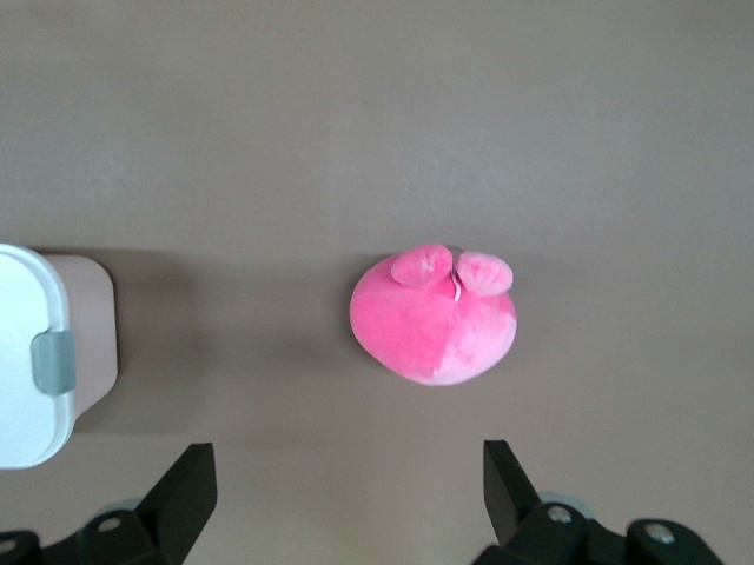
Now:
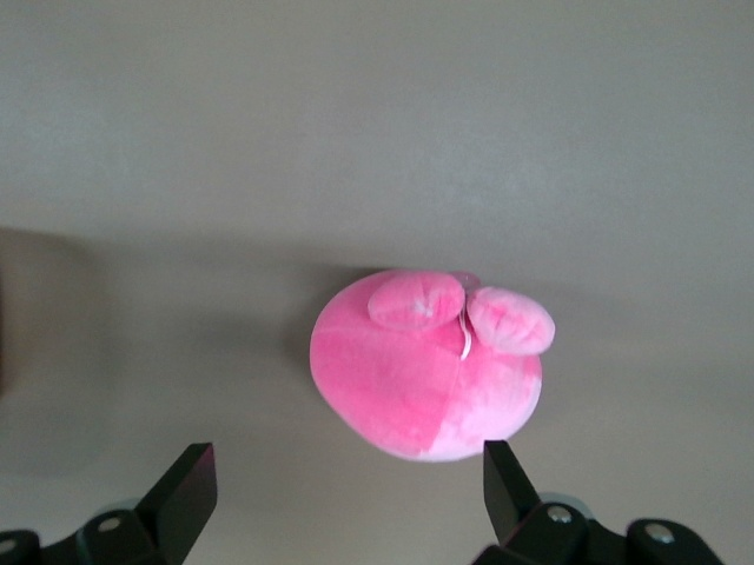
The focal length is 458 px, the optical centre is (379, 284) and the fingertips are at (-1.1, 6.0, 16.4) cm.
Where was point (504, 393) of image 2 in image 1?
[487, 323]
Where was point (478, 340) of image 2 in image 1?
[465, 288]
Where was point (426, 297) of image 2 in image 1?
[427, 258]
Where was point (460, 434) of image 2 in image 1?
[459, 353]
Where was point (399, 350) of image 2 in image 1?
[414, 299]
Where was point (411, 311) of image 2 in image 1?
[419, 268]
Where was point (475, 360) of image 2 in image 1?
[464, 301]
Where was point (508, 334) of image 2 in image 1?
[482, 279]
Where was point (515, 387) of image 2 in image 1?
[494, 320]
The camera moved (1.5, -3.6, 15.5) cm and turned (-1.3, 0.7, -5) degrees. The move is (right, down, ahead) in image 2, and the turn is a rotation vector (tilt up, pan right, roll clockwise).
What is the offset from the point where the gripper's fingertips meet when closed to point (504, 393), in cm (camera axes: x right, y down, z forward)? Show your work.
In image 1: (487, 323)
Lens distortion: small
Corrected for the turn = (487, 323) rotated by (1.3, -0.7, 5) degrees = (478, 321)
Parallax in y = 321 - 393 = -72 px
Pixels from centre = 321 - 284 = 37 px
Depth = (focal length * move down - pixels from centre * move ahead) / parallax = (458 * (-3.6) - 37 * 15.5) / (-72) = (-1648.8 - 573.5) / (-72) = -2222.3 / (-72) = 30.9 cm
Right of the camera = (x - centre x) * depth / focal length = (504 - 379) * 30.9 / 458 = 8.4 cm
Down from the camera = (y - centre y) * depth / focal length = (393 - 284) * 30.9 / 458 = 7.4 cm
Offset = (right, down, depth) - fingertips = (8.4, 7.4, 30.9) - (-1.1, 6.0, 16.4) = (9.5, 1.4, 14.5) cm
Between the fingers? no
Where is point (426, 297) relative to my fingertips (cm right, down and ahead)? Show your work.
In image 1: (427, 258)
Lens distortion: small
Corrected for the turn = (427, 258) rotated by (1.3, -0.7, 5) degrees = (424, 252)
Parallax in y = 252 - 297 = -45 px
Pixels from centre = 252 - 284 = -32 px
Depth = (focal length * move down - pixels from centre * move ahead) / parallax = (458 * (-3.6) - (-32) * 15.5) / (-45) = (-1648.8 - (-496)) / (-45) = -1152.8 / (-45) = 25.6 cm
Right of the camera = (x - centre x) * depth / focal length = (426 - 379) * 25.6 / 458 = 2.6 cm
Down from the camera = (y - centre y) * depth / focal length = (297 - 284) * 25.6 / 458 = 0.7 cm
Offset = (right, down, depth) - fingertips = (2.6, 0.7, 25.6) - (-1.1, 6.0, 16.4) = (3.7, -5.3, 9.2) cm
Between the fingers? no
